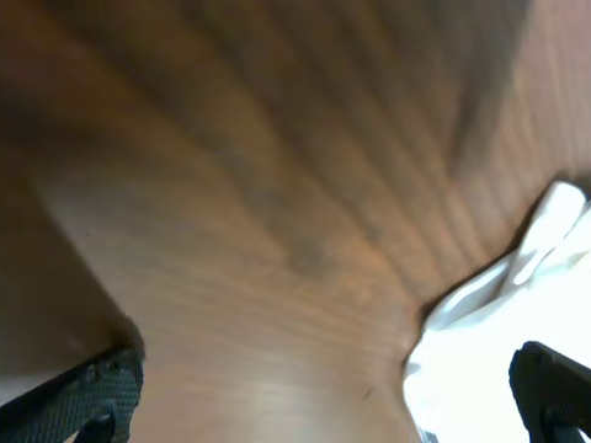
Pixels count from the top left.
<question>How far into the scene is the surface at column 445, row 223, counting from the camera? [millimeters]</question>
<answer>140 millimeters.</answer>
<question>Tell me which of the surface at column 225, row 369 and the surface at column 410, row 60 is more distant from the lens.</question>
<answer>The surface at column 225, row 369.</answer>
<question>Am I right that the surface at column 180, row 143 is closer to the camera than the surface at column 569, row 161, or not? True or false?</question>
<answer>True.</answer>
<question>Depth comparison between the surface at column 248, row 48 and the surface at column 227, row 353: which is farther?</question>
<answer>The surface at column 227, row 353.</answer>
